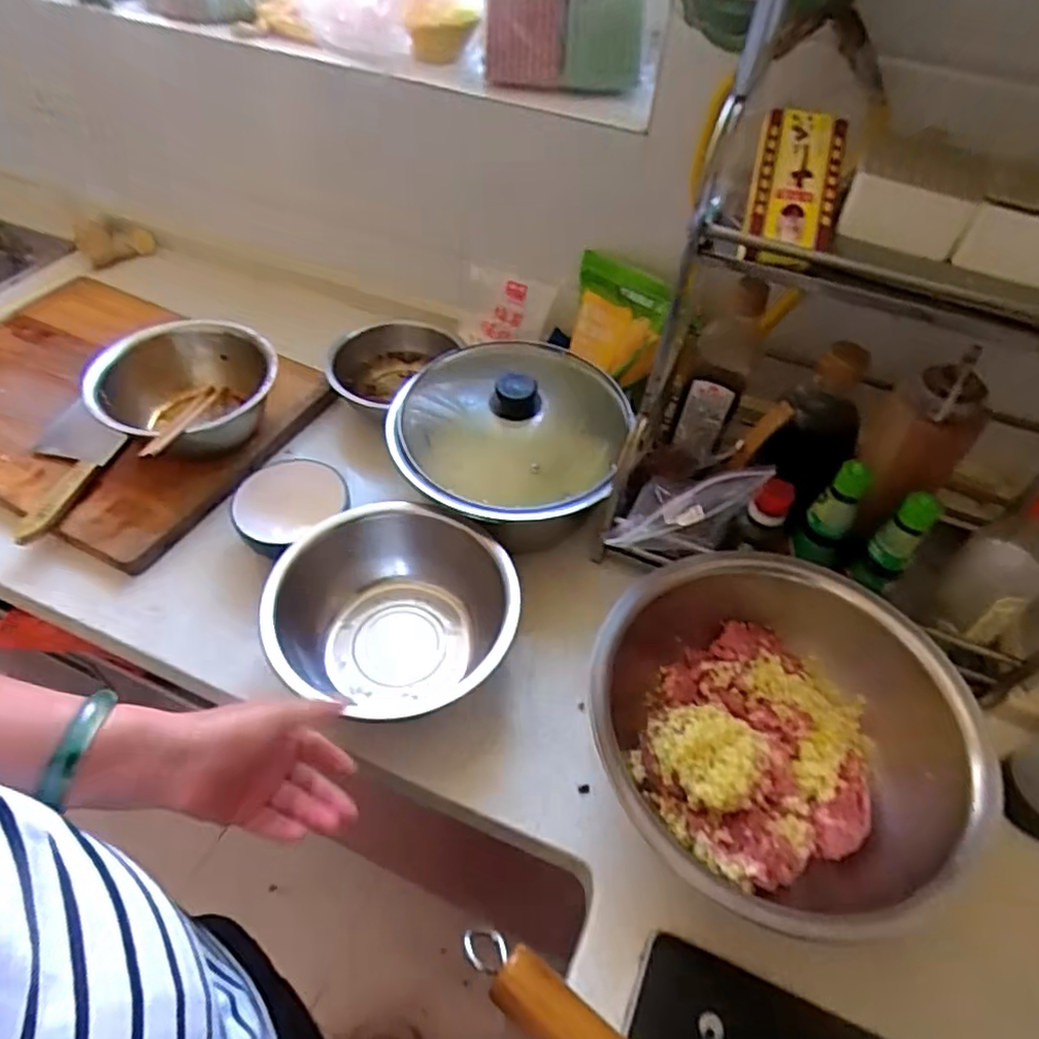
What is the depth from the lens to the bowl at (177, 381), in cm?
76.8
